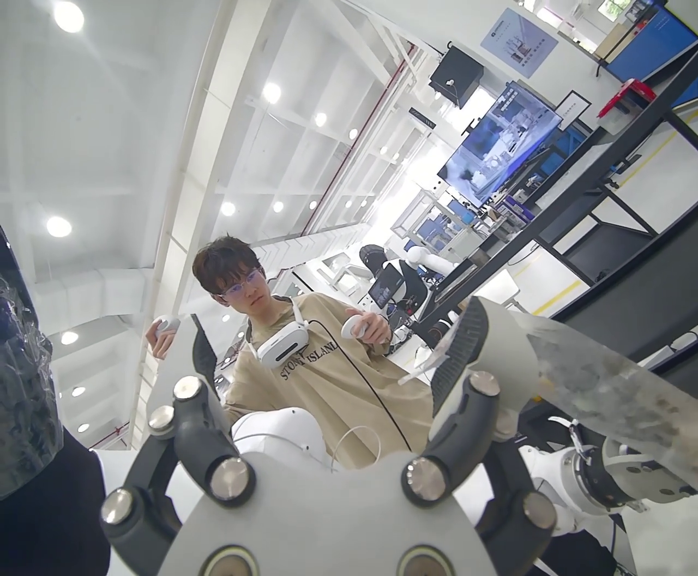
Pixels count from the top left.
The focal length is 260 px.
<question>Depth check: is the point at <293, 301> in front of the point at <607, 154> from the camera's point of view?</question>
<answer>No.</answer>
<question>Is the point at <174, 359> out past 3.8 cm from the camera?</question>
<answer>Yes.</answer>
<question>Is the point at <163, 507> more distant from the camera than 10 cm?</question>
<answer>No.</answer>
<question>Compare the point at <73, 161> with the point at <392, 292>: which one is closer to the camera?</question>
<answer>The point at <392, 292>.</answer>
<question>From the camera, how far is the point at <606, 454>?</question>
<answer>24 cm.</answer>
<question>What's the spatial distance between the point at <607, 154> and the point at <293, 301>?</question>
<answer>74 cm.</answer>
